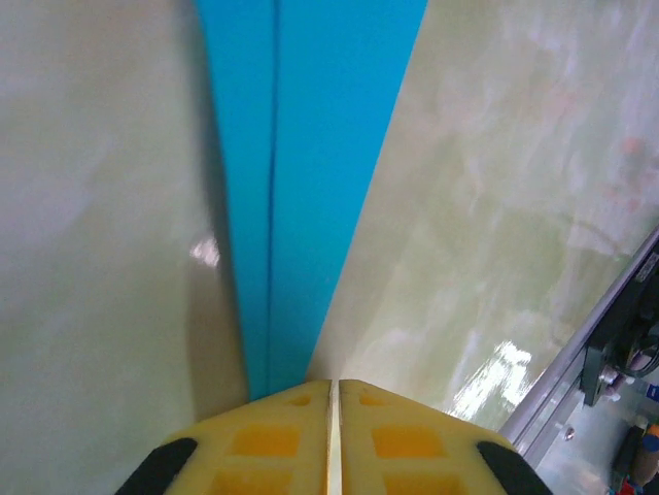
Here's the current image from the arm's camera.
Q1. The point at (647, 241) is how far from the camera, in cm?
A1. 30.8cm

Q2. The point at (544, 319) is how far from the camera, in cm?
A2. 19.0cm

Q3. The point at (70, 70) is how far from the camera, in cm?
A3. 4.6cm

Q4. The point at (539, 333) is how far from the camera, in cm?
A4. 19.1cm

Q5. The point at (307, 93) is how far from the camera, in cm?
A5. 6.9cm

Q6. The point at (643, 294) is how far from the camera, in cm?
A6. 30.2cm

